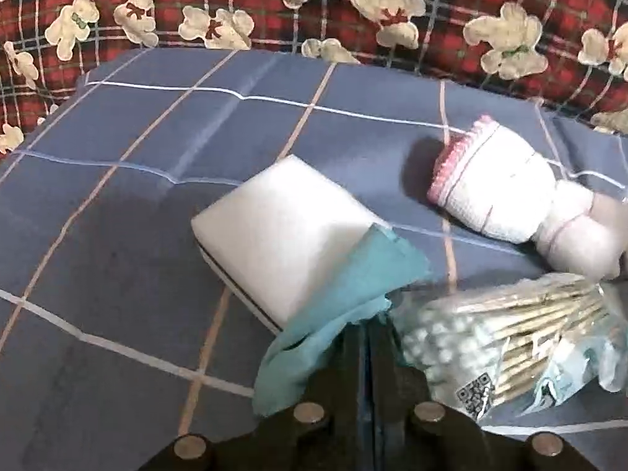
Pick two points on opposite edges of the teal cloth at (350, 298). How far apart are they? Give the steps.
True span ~ 7.1 cm
Edges: (254, 392), (409, 241)
Span in the image = sqrt((409 - 254)**2 + (392 - 241)**2) = 216 px
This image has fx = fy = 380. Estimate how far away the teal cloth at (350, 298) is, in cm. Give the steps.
Depth = focal length * true span / span in the image = 380 * 7.1 / 216 = 12.5 cm
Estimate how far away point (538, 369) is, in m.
0.12
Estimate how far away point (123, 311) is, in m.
0.13
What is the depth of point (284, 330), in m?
0.11
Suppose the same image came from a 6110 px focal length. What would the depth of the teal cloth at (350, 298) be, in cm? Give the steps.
Depth = focal length * true span / span in the image = 6110 * 7.1 / 216 = 200.8 cm
